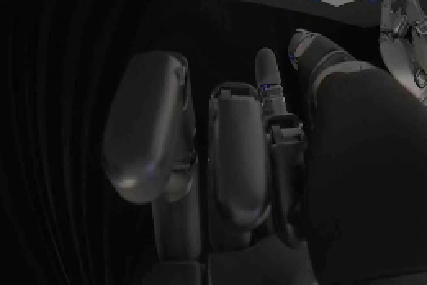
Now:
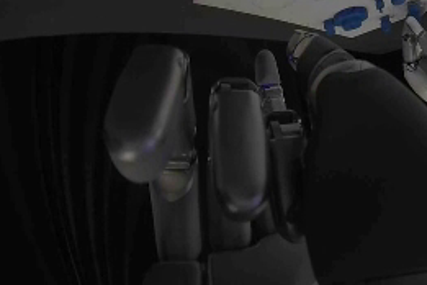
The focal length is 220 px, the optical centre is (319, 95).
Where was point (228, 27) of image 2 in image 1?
out of view
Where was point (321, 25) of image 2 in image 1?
out of view
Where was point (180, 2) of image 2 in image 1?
out of view
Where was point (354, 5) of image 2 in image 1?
out of view
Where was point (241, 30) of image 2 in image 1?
out of view
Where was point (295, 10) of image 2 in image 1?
out of view
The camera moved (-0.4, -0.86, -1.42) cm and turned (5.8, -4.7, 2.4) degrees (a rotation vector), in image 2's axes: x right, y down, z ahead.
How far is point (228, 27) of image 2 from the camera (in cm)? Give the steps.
Match in image 1: out of view, so can't triangulate
Depth by eye ~ 33.3 cm
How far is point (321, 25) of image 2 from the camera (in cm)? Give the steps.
Match in image 1: out of view, so can't triangulate
Depth by eye ~ 40.9 cm
